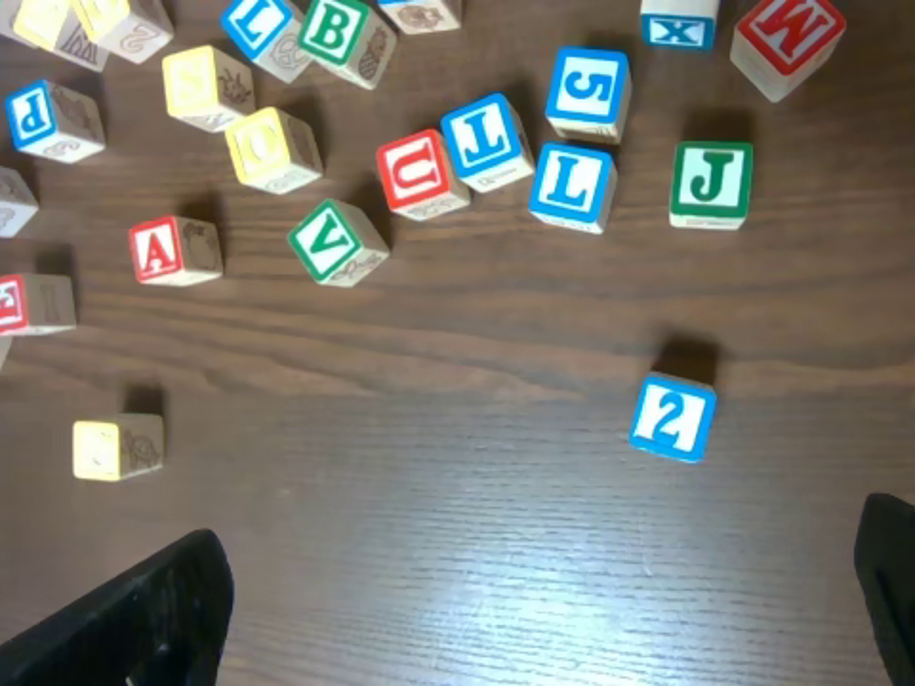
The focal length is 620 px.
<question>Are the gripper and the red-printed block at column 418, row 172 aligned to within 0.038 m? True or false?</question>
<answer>False.</answer>
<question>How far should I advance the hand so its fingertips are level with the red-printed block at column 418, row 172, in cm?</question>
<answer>Approx. 20.8 cm.</answer>
